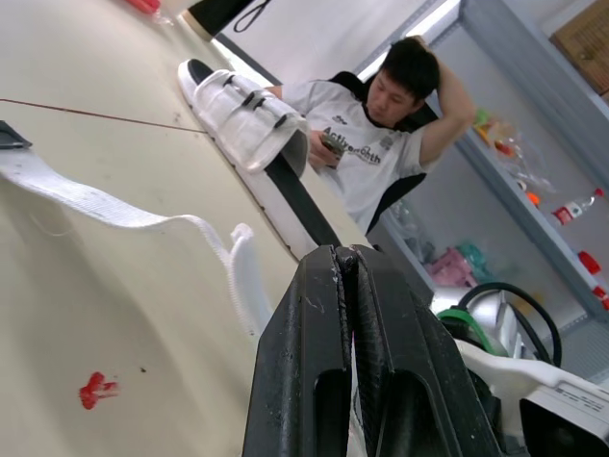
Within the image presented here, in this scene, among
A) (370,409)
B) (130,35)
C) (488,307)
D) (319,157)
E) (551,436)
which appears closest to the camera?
(370,409)

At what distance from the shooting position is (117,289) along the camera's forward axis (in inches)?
6.34

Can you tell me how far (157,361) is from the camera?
153 millimetres

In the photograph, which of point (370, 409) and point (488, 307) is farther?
point (488, 307)

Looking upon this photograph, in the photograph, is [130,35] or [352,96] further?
[352,96]

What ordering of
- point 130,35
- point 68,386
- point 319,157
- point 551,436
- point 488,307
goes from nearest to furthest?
point 68,386 < point 551,436 < point 488,307 < point 130,35 < point 319,157

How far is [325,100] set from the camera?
1.166 m

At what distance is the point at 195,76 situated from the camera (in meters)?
0.381

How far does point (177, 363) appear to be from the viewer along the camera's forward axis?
0.527 feet

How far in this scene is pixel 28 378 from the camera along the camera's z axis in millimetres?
113

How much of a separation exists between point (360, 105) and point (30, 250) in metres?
1.153

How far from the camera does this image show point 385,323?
66 mm

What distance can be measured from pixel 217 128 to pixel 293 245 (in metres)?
0.136

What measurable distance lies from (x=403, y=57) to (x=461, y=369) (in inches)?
43.92

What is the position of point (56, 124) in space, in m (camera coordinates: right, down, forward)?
(-0.131, -0.055, 0.198)

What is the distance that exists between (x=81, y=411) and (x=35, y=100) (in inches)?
6.43

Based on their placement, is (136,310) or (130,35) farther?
(130,35)

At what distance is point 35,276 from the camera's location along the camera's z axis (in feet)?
0.444

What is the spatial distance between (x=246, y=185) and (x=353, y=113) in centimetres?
88.5

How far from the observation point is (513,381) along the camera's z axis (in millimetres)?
188

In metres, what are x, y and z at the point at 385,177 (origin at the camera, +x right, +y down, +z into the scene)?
(0.249, -0.157, 1.170)

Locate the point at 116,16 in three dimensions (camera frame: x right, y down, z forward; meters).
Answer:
(-0.185, -0.209, 0.370)

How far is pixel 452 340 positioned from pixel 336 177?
1.048 metres
